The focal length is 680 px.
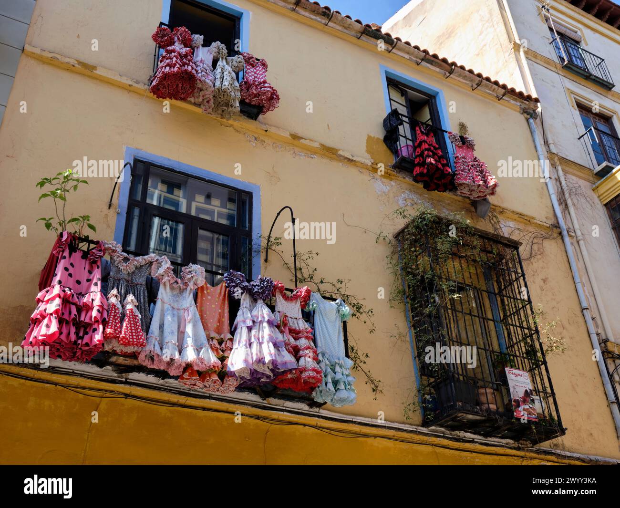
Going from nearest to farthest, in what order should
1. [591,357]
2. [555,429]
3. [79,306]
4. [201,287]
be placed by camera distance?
[79,306] → [201,287] → [555,429] → [591,357]

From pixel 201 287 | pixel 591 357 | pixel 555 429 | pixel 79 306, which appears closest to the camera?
pixel 79 306

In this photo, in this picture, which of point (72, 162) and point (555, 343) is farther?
point (555, 343)

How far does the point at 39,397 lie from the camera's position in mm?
5703

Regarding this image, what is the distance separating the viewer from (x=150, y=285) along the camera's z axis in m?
6.23

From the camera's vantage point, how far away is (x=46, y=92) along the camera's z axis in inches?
294

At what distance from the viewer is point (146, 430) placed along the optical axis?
5.99m

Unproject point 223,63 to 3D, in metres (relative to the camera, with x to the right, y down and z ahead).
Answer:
(-1.03, -2.27, 8.10)

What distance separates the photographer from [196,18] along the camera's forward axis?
31.7 feet

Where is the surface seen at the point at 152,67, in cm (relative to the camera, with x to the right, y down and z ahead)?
(-195, -231, 843)

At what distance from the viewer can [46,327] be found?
16.9 ft

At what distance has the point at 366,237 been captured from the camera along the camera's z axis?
8602 mm

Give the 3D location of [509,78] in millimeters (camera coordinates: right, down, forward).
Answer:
(3791, -3324, 12906)

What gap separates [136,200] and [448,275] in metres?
3.71

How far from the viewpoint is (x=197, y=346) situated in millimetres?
5832

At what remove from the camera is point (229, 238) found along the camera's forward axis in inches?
299

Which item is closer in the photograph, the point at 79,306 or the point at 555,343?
the point at 79,306

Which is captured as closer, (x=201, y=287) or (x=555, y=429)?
(x=201, y=287)

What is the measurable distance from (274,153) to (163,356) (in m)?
3.76

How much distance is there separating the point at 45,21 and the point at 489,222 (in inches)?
256

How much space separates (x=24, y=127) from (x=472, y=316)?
17.7 ft

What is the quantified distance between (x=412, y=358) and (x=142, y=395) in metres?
3.27

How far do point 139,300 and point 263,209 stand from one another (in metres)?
2.40
